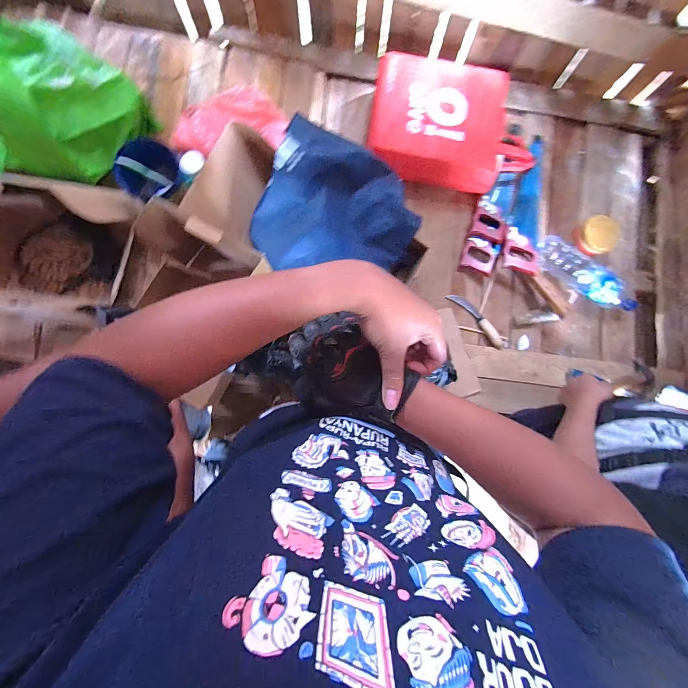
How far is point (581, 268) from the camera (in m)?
0.845
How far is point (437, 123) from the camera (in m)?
0.812
